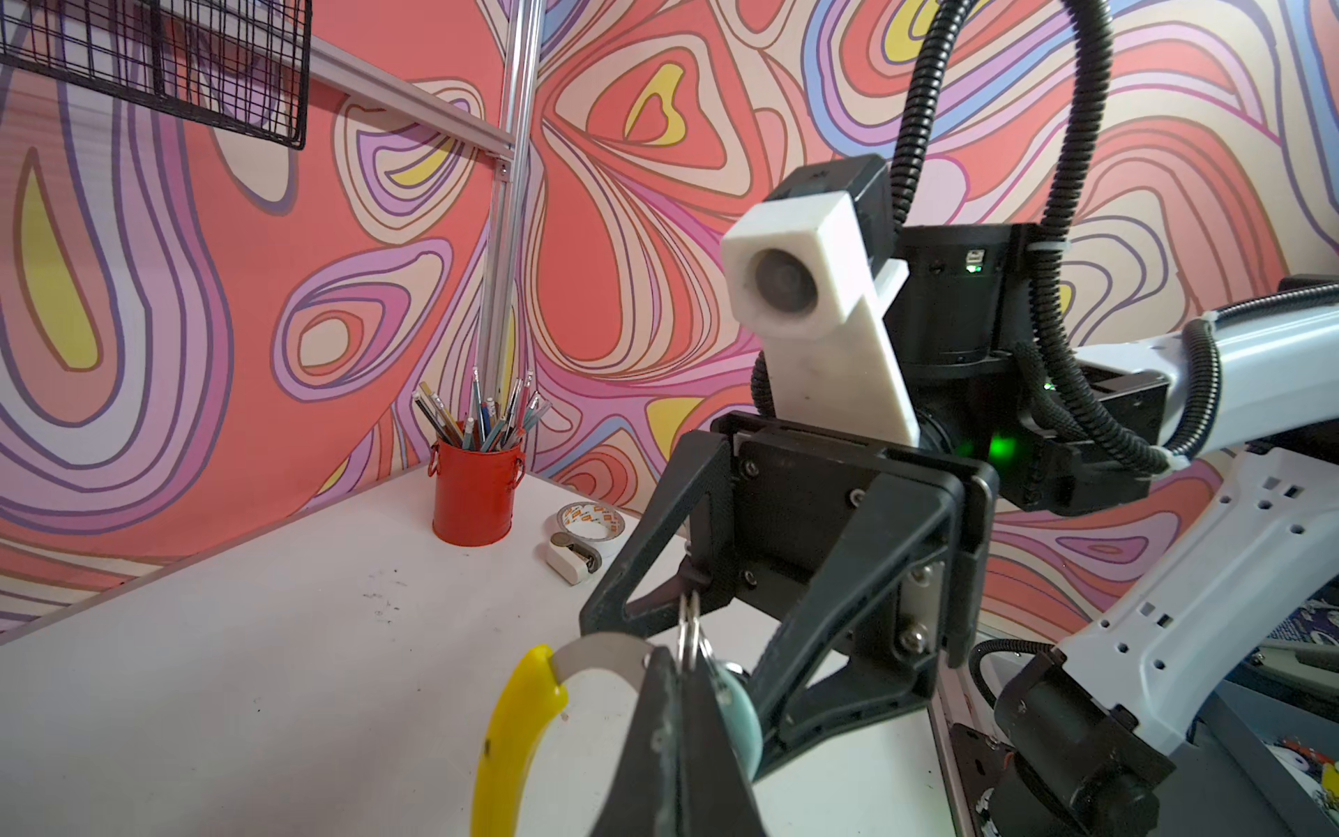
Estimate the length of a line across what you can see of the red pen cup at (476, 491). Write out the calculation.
Real span ≈ 11.4 cm
Opposite edges: (476, 451), (477, 545)
Span in the image = √((477 - 476)² + (545 - 451)²) = 94 px
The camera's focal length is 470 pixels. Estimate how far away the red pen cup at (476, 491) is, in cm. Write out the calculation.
Distance from the camera = focal length × real span / span in the image = 470 × 11.4 / 94 = 57.0 cm
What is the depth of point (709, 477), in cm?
16.5
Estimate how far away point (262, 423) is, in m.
0.510
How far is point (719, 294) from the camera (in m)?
0.666
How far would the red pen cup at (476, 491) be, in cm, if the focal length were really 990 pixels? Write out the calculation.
Distance from the camera = focal length × real span / span in the image = 990 × 11.4 / 94 = 120.1 cm
